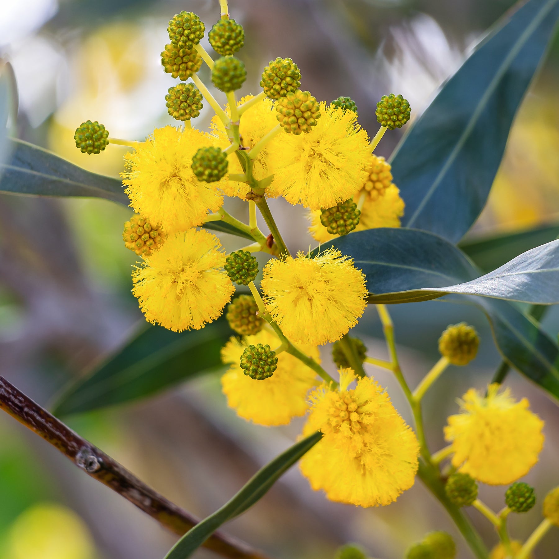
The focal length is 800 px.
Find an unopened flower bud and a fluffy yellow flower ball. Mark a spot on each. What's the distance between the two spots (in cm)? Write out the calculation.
Unopened flower bud: at (280, 78), depth ≈ 9.1 cm
Fluffy yellow flower ball: at (359, 445), depth ≈ 10.0 cm
Gap in the image plane ≈ 4.4 cm
Depth gap = 10.0 - 9.1 = 0.9 cm
Distance = sqrt(gap in the image plane^2 + depth gap^2) = sqrt(4.4^2 + 0.9^2) = 4.5 cm
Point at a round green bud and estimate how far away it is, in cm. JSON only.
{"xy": [297, 111], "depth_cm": 9.0}
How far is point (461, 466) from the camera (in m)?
0.12
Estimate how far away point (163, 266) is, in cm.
9.8
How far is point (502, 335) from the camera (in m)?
0.12
